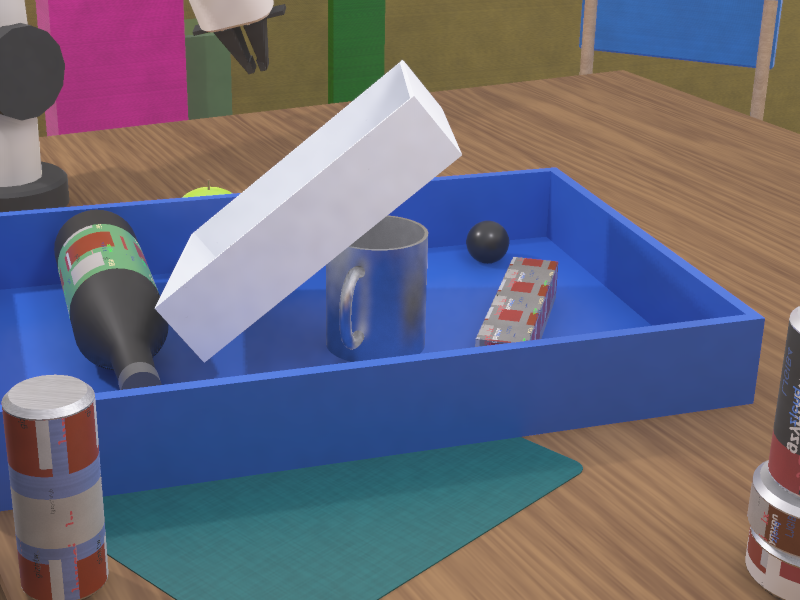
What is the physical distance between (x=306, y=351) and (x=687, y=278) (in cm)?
32.9

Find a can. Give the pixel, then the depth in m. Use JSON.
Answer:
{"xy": [56, 487], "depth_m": 0.787}

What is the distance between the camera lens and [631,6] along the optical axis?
2909mm

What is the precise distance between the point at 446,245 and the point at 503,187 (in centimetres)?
8.3

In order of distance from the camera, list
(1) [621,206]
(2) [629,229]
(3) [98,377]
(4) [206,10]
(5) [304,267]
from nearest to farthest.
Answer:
1. (5) [304,267]
2. (3) [98,377]
3. (2) [629,229]
4. (1) [621,206]
5. (4) [206,10]

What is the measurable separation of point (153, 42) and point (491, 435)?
1.92 metres

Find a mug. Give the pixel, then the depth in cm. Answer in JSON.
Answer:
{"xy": [379, 293], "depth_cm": 110.4}

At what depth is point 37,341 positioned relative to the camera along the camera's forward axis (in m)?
1.16

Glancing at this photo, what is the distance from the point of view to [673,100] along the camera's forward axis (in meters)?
1.97

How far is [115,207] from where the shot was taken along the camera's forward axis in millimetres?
1264

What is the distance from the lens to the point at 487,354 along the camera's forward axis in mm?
989

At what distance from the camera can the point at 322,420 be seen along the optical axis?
96.7 centimetres

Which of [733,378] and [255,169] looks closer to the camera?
[733,378]

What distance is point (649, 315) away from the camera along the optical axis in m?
1.22

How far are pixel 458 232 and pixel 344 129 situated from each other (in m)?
0.21

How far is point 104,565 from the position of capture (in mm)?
833

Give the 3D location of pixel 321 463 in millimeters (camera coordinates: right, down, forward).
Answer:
(-57, 119, 981)

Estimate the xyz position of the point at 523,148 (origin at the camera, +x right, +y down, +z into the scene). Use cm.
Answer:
(15.8, -19.4, 172.9)

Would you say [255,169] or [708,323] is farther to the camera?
[255,169]
